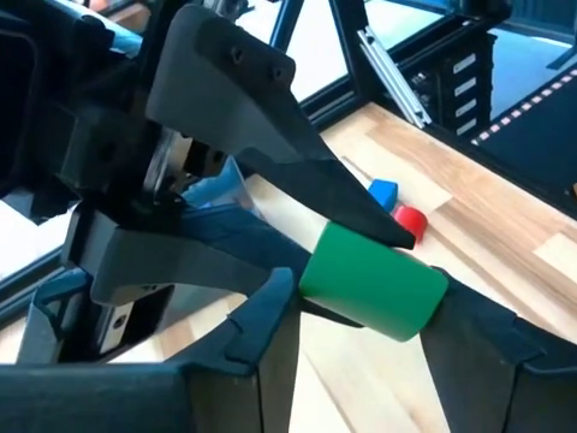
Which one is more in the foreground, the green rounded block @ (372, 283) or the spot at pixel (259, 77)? The green rounded block @ (372, 283).
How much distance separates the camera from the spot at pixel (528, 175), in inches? 15.3 in.
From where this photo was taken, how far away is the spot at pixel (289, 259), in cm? 12.3 cm.
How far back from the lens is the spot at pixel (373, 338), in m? 0.336 m.
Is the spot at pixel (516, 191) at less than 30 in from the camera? Yes.
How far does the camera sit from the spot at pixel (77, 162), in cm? 11.2 cm.
